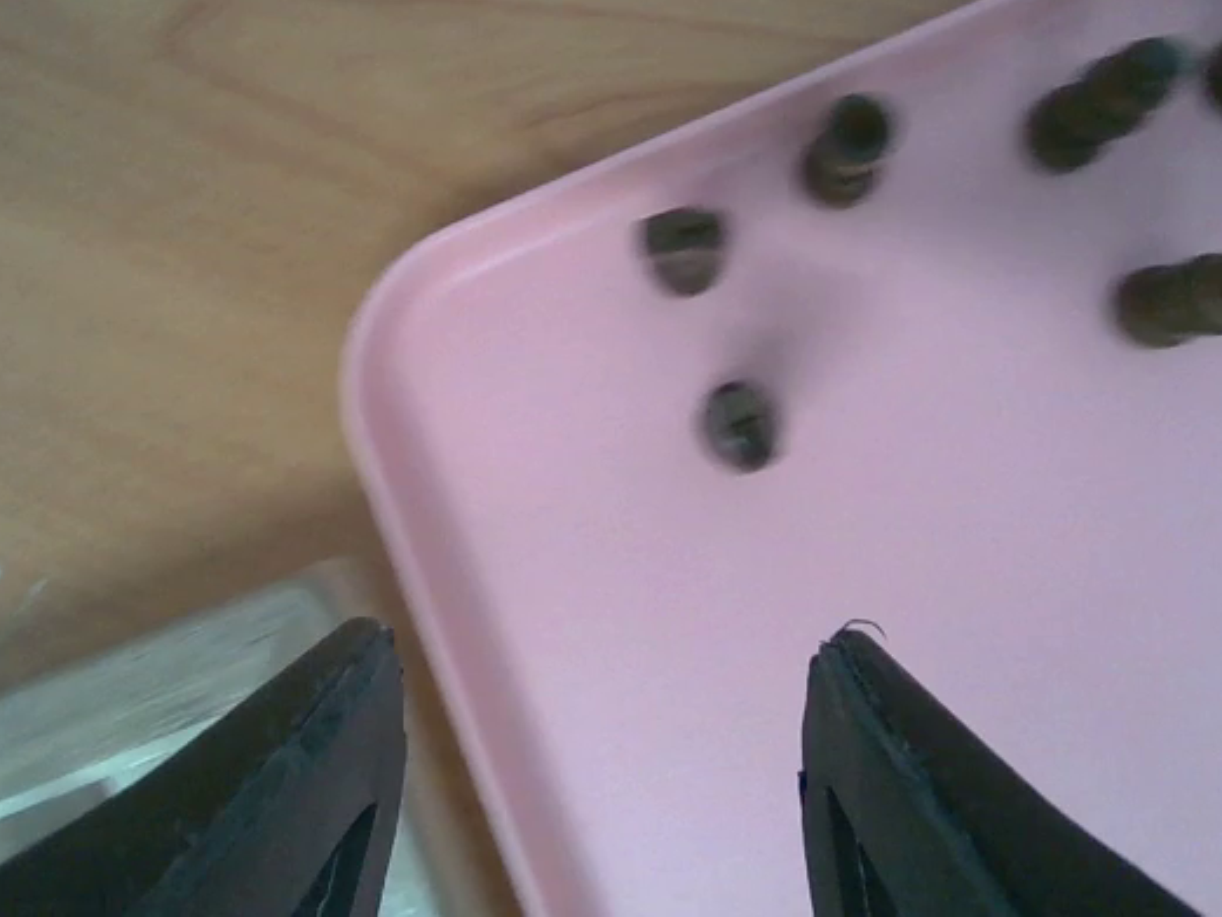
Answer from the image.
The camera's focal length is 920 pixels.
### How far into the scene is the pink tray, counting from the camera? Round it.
Roughly 18 cm.

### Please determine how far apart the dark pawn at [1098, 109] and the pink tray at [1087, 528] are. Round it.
Roughly 8 cm.

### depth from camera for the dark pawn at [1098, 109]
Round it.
Roughly 16 cm.

